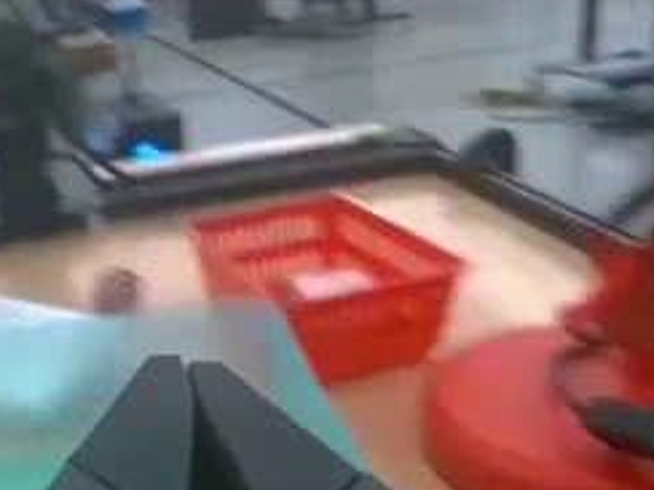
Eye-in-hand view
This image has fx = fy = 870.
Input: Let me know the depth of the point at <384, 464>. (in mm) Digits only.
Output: 424
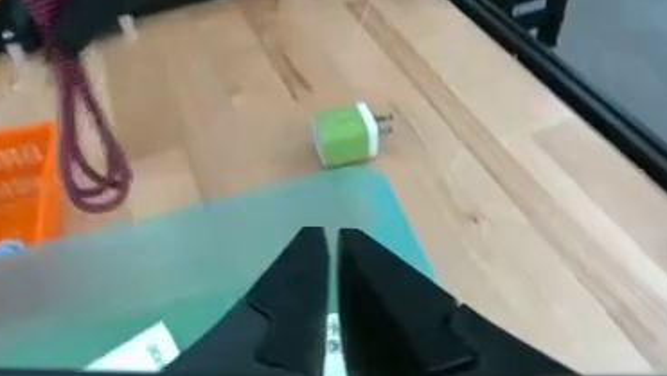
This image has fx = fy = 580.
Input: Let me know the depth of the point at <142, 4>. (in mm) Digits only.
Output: 547
